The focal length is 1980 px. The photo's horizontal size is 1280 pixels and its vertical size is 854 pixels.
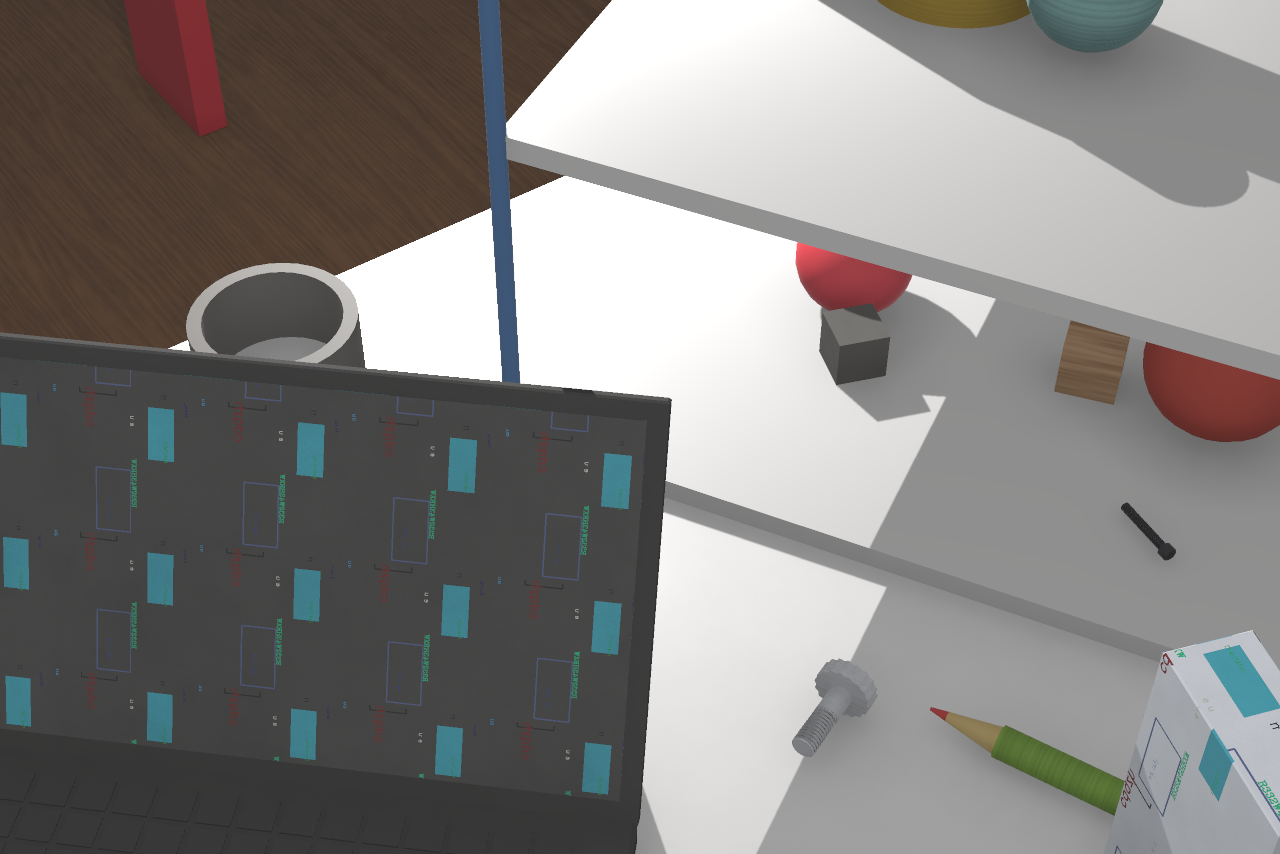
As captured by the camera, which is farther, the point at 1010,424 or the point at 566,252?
the point at 566,252

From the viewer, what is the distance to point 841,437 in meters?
1.051

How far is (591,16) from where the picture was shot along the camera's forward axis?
298.5 centimetres

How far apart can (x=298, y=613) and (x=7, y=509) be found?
0.137m

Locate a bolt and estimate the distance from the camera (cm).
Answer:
(837, 701), 91.7 cm

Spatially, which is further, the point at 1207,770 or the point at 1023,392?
the point at 1023,392

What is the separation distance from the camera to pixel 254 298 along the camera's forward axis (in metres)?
1.101

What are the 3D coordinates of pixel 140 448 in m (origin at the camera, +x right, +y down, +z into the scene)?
(-0.217, 0.009, 0.860)

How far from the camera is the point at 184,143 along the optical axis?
275.5 cm

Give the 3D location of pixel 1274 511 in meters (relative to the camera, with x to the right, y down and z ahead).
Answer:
(0.324, 0.043, 1.014)

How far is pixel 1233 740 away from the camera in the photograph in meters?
0.724

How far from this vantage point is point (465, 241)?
118.8 centimetres

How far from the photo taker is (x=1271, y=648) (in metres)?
0.949

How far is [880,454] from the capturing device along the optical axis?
1.042 metres

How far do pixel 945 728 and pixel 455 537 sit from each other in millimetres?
254

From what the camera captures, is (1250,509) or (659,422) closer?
(659,422)

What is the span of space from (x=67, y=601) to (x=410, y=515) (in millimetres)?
164

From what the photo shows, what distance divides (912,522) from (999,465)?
0.064 metres
